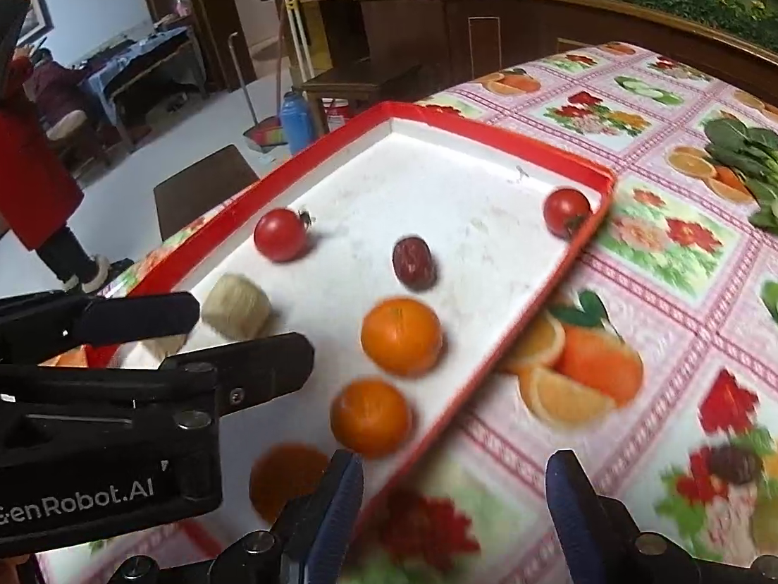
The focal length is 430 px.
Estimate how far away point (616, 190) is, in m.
0.282
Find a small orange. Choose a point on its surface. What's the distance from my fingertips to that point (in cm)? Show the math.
Where the fingertips would meet: at (452, 467), depth ≈ 12.9 cm
Small orange: at (403, 340), depth ≈ 18.3 cm
Forward = object depth − fingertip depth = 18.3 − 12.9 = 5.4 cm
Right of the fingertips ≈ -2.1 cm
Down from the fingertips ≈ -4.0 cm
Total distance = √(forward² + right² + down²) = √(5.4² + (-2.1)² + (-4.0)²) = 7.0 cm
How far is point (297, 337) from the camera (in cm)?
12.9
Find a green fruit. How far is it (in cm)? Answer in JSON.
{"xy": [775, 522], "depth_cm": 12.9}
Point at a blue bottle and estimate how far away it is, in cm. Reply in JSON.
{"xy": [297, 123], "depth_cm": 156.4}
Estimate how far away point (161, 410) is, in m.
0.068
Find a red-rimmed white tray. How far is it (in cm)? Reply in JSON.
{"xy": [403, 168], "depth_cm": 30.1}
